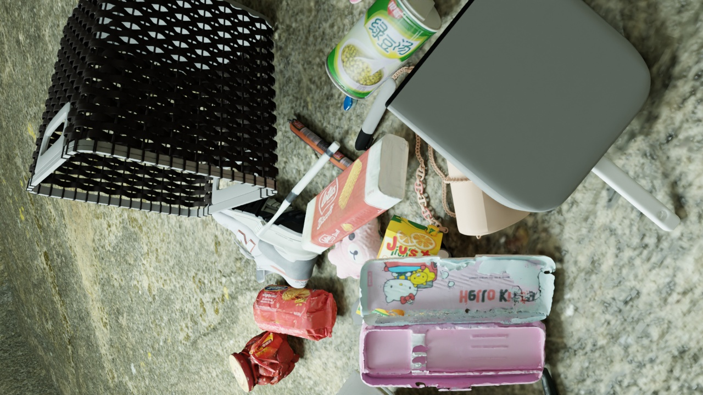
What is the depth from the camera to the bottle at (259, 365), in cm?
87.4
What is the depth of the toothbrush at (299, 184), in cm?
69.7
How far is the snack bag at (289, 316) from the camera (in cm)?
80.7
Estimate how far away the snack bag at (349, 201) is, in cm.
62.3
